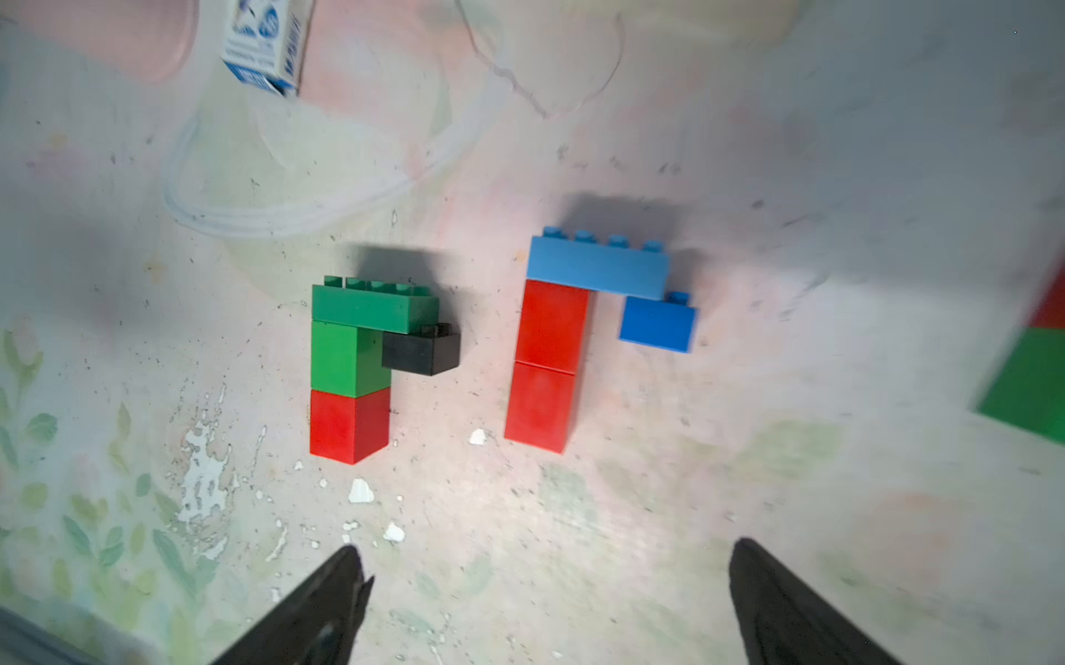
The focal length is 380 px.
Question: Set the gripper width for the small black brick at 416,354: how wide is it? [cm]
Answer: 2.5 centimeters

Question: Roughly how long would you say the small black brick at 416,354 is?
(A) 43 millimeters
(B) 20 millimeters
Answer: A

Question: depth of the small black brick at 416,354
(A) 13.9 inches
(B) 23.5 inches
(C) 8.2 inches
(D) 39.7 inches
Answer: C

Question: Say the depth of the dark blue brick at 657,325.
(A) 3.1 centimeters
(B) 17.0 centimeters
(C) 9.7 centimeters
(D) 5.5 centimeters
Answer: B

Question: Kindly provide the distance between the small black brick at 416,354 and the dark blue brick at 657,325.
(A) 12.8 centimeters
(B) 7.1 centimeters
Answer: A

